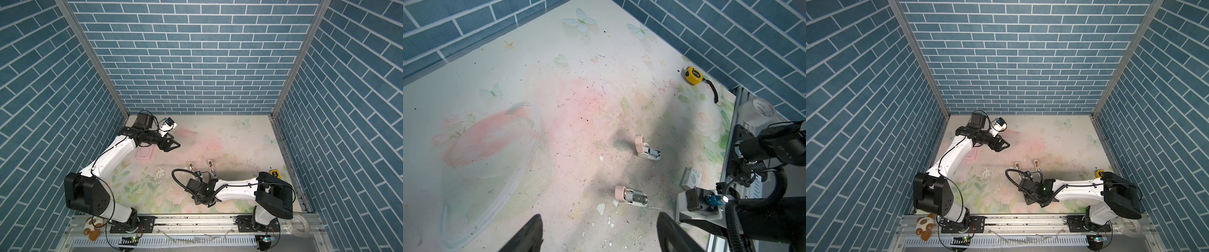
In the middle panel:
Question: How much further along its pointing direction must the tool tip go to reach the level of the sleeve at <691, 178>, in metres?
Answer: 0.212 m

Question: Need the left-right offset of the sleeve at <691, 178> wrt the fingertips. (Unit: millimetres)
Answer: 239 mm to the right

